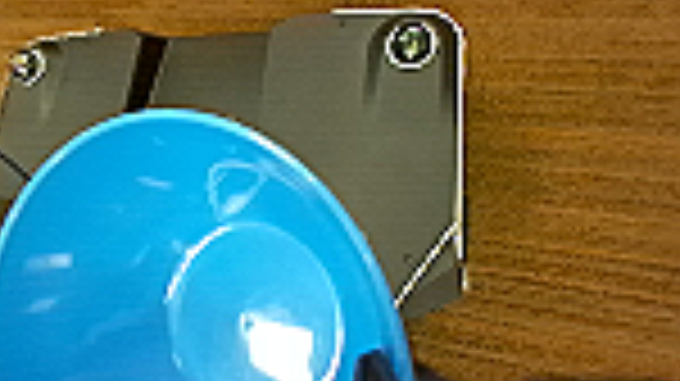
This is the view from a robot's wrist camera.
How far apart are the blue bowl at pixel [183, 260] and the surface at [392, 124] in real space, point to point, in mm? 300
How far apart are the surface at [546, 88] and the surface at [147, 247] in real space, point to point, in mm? 626
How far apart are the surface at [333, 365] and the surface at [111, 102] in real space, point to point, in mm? 515
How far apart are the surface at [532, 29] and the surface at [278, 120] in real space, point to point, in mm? 430
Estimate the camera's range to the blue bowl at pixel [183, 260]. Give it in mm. 190
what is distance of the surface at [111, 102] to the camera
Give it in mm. 535
